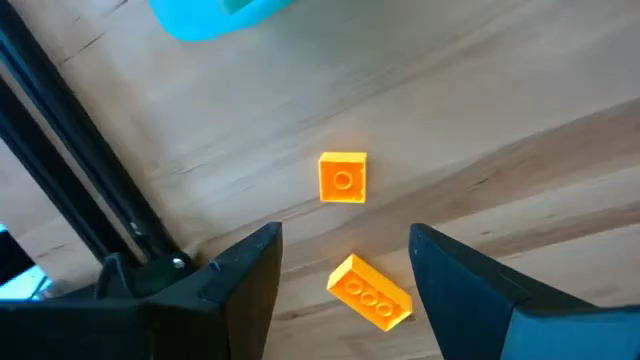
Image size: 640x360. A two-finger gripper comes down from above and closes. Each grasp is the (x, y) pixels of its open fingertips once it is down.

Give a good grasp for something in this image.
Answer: [[310, 172], [381, 173]]

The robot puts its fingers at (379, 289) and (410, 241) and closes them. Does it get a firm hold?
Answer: No

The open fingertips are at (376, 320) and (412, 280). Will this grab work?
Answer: Yes

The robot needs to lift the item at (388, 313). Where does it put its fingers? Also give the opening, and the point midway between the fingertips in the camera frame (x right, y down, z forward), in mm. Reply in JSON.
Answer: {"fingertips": [[323, 276], [417, 303]], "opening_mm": 84, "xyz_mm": [42, 93, 282]}

